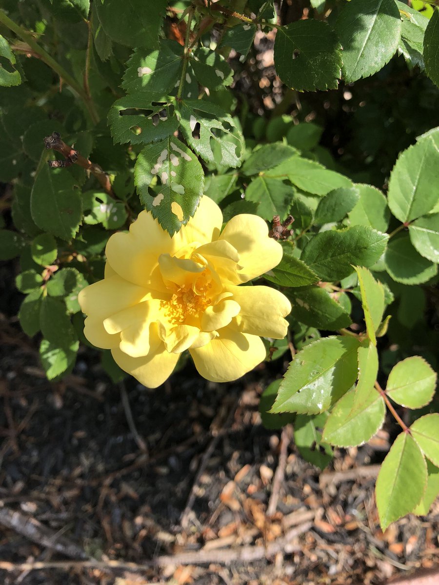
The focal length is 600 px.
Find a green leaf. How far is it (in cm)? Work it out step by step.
Position in the image: (400, 480)
Edges: (383, 530), (410, 435)
Apparent size = √((410 - 383)² + (530 - 435)²) = 99 px
Real size ≈ 3.8 cm
Depth = focal length × real size / apparent size = 600 × 3.8 / 99 = 23.0 cm
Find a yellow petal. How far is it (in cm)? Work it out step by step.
Position in the image: (228, 356)
Edges: (195, 365), (263, 345)
Apparent size = √((263 - 195)² + (365 - 345)²) = 71 px
Real size ≈ 2.5 cm
Depth = focal length × real size / apparent size = 600 × 2.5 / 71 = 21.1 cm
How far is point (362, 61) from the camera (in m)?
0.20
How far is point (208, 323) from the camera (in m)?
0.20
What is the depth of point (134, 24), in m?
0.18
